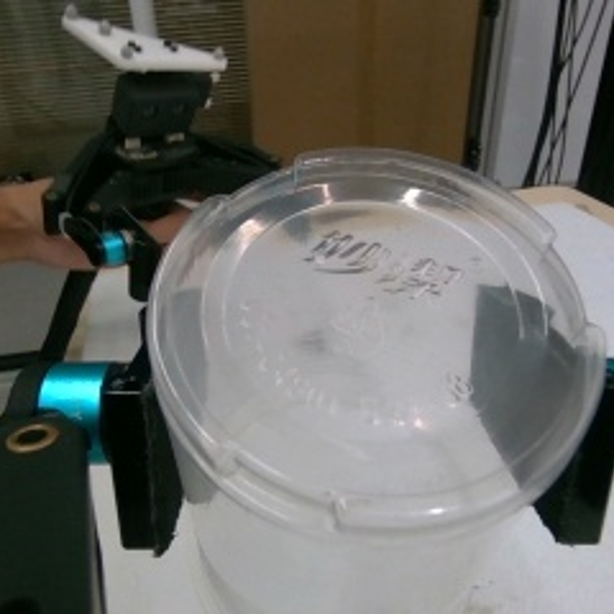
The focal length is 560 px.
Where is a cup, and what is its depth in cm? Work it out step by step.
Pixel: (367, 372)
Endpoints: (154, 381), (602, 381)
Apparent size = 602 - 154 = 448 px
Real size ≈ 6.1 cm
Distance = focal length · real size / apparent size = 560 · 6.1 / 448 = 7.6 cm
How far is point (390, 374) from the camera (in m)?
0.077
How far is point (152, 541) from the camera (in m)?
0.087
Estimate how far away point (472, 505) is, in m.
0.066
